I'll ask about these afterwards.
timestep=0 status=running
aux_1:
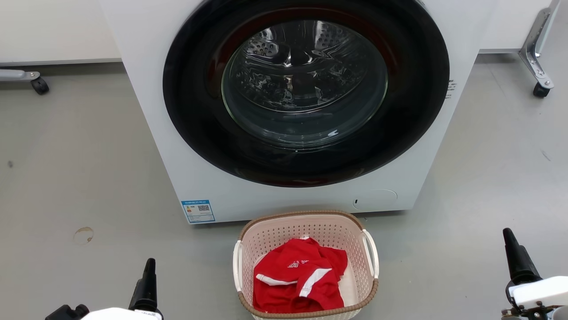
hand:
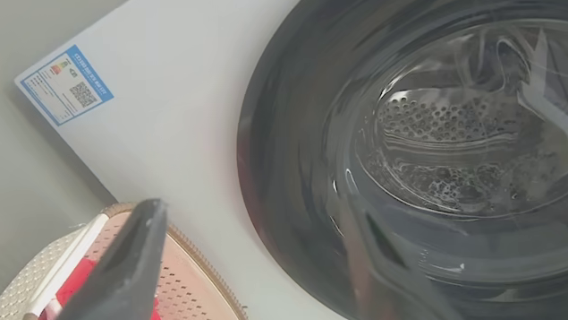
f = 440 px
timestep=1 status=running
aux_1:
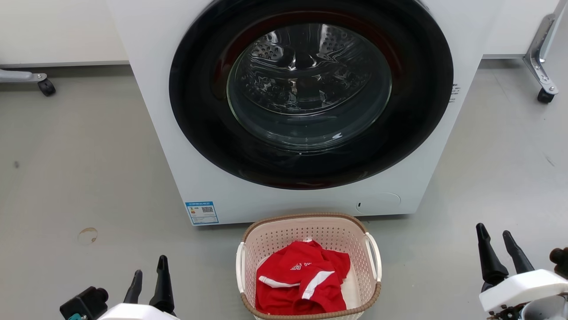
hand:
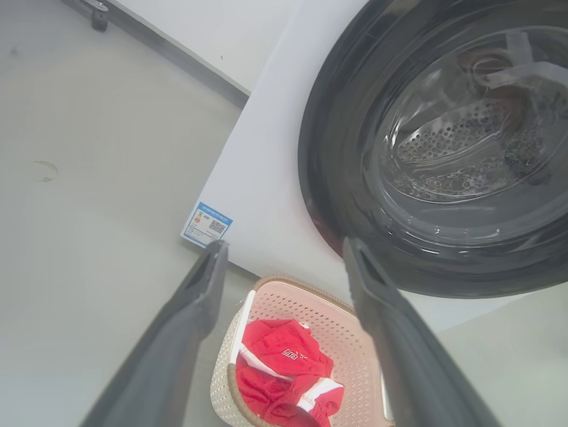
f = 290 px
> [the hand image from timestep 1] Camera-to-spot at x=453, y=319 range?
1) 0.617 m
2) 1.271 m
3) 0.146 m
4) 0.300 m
1) 0.617 m
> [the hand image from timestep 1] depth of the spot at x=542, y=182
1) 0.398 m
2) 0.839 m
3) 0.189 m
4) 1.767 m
1) 0.398 m
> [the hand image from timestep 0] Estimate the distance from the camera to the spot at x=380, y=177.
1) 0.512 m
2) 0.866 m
1) 0.512 m
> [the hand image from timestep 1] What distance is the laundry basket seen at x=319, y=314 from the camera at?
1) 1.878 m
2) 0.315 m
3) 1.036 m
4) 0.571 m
4) 0.571 m
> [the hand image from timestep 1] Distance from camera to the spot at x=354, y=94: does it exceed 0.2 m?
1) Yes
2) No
1) Yes
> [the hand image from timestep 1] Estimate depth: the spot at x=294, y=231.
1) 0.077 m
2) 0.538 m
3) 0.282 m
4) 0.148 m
2) 0.538 m
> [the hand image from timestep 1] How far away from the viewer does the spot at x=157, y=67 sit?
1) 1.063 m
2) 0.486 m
1) 1.063 m
